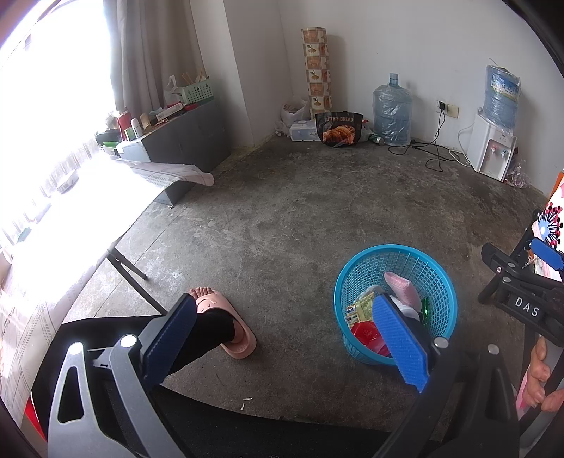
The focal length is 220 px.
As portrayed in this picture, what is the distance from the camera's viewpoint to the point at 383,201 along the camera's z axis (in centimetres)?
83.1

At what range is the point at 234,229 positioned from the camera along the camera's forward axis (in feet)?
2.742

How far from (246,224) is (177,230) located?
0.331m

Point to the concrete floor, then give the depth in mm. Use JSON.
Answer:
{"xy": [300, 211], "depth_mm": 853}

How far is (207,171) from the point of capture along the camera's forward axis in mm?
1194

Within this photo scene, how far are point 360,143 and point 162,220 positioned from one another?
1218 millimetres

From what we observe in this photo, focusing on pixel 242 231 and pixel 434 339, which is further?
pixel 242 231

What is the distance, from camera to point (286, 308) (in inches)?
23.13

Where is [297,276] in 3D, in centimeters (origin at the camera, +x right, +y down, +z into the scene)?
(4.1, 11.7, 65.7)

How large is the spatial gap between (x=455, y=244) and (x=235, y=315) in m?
0.801

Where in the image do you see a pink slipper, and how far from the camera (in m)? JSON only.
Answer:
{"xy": [244, 345], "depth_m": 0.497}

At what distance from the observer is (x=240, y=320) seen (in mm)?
563

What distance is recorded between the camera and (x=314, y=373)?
0.453 meters

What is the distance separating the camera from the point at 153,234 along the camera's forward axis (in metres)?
0.906

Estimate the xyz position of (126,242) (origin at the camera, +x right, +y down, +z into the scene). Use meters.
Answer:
(-0.809, 0.025, 0.903)

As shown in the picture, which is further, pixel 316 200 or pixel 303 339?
pixel 316 200

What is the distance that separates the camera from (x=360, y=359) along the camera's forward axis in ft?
1.370

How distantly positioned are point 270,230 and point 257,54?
1.192 m

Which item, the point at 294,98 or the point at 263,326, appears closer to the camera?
the point at 263,326
